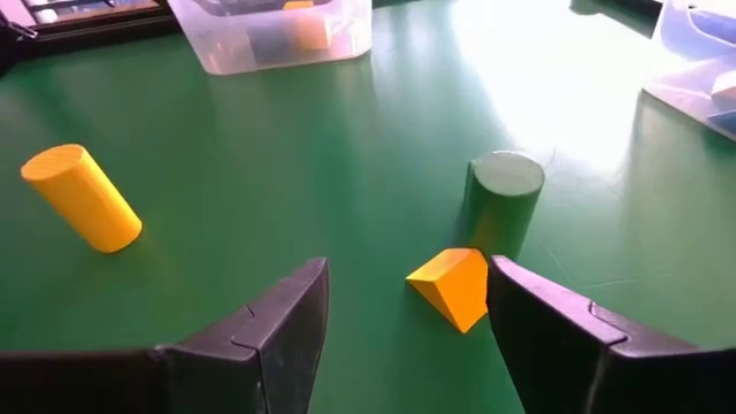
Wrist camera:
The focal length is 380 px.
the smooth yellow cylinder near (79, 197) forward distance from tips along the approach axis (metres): 0.091
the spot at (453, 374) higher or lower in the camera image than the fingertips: lower
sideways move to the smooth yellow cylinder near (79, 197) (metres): 0.167 left
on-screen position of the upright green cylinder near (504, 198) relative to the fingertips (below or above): above
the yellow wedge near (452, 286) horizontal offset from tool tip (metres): 0.026 right
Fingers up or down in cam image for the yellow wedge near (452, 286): down
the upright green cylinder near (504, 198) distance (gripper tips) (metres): 0.068
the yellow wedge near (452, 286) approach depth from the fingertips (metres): 0.057
